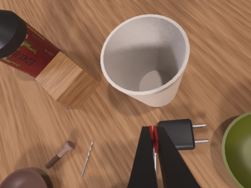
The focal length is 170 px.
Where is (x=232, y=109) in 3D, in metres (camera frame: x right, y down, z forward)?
(0.139, 0.020, 0.211)

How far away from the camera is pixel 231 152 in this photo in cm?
19.1

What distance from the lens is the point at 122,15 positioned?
312 mm

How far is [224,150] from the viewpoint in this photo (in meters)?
0.18

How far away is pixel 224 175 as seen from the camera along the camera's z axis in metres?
0.19

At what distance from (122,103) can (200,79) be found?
4.69 inches

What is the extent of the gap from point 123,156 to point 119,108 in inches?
2.72

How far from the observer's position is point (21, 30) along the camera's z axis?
0.24 meters

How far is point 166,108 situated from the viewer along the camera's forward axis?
238mm

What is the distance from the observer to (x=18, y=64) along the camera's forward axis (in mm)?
260

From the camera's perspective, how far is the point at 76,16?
0.35 m

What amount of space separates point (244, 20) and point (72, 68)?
26.0 centimetres

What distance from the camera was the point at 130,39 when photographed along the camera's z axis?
19.2cm

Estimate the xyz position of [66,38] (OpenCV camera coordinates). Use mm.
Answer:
(-112, -107, 336)

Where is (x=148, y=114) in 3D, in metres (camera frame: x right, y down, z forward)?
(0.033, 0.029, 0.243)
